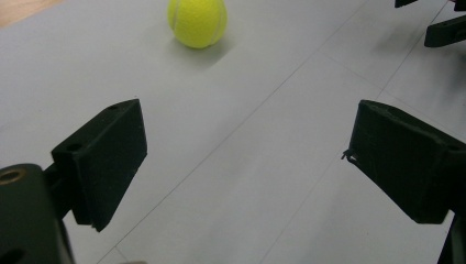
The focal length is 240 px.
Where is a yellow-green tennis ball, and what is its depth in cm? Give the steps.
Position in the image: (196, 15)
Opposite edges: (169, 24), (225, 24)
Span in pixels = 225 − 169 = 56 px
True span ≈ 6.1 cm
Depth = focal length × true span / span in pixels = 240 × 6.1 / 56 = 26.1 cm
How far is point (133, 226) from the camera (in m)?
0.190
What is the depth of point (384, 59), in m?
0.310
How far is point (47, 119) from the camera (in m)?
0.230
